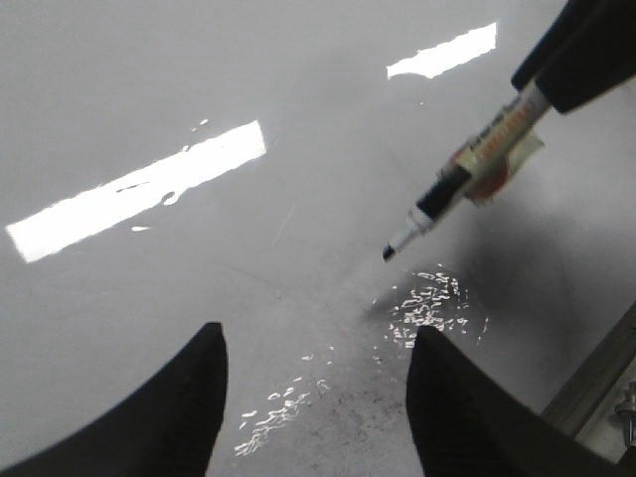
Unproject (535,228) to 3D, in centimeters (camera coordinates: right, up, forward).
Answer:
(15.2, -0.7, 34.6)

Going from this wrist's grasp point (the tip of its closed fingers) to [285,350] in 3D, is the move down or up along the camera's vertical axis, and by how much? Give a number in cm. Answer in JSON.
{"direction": "down", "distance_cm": 3.2}

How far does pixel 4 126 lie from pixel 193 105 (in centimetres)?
9.3

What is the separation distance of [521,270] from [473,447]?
0.894 ft

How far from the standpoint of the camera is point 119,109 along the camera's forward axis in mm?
265

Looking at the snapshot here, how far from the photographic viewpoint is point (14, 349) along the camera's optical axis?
203 mm

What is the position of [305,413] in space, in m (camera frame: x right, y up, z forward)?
(-0.006, -0.093, 0.233)

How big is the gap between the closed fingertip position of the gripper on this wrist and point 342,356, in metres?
0.142

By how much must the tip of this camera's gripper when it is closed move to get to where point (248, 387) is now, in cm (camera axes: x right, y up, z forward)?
(-3.2, -4.6, 11.3)

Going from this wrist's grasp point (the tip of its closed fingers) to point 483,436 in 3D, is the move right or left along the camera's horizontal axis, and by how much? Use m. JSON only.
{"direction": "right", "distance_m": 0.024}

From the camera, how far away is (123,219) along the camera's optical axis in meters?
0.241

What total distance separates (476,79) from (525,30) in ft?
0.355

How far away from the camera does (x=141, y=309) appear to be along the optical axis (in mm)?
227

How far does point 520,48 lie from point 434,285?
0.269 m

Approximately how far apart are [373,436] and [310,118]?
0.188 metres

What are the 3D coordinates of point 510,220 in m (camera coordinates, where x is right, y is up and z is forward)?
(0.133, -0.001, 0.340)

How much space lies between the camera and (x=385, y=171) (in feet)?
1.044

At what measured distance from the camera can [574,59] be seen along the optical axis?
8.08 inches

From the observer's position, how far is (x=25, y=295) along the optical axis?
8.37 inches

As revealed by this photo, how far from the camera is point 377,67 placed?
359 millimetres

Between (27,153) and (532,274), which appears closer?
(27,153)

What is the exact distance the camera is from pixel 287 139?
0.300 m

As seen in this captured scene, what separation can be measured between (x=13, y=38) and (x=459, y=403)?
0.284 meters

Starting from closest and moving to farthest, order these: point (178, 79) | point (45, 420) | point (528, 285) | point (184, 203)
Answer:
1. point (45, 420)
2. point (184, 203)
3. point (178, 79)
4. point (528, 285)

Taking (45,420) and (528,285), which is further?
(528,285)

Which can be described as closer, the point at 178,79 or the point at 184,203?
the point at 184,203

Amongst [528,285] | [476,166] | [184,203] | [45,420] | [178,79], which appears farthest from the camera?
[528,285]
